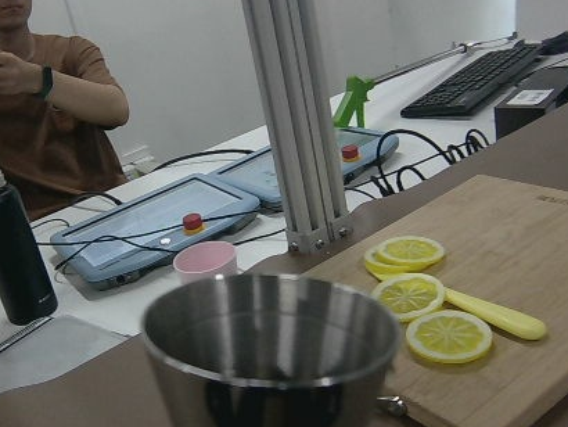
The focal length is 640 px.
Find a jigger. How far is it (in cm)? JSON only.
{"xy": [270, 365], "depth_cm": 19.3}
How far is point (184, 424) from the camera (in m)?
0.160
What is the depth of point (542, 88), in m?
1.100
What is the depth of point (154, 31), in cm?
267.1
